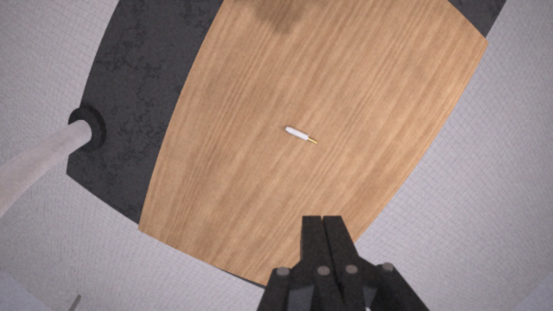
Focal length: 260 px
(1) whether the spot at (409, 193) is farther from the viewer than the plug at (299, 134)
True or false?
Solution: True
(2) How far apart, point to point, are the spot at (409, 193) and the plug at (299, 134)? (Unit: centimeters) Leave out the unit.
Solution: 135.4
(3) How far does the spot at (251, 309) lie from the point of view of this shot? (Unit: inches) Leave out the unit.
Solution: 77.0
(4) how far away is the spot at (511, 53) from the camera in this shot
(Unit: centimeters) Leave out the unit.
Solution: 108.8
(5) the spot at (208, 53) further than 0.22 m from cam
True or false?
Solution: True
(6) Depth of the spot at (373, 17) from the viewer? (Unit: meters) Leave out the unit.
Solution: 0.340
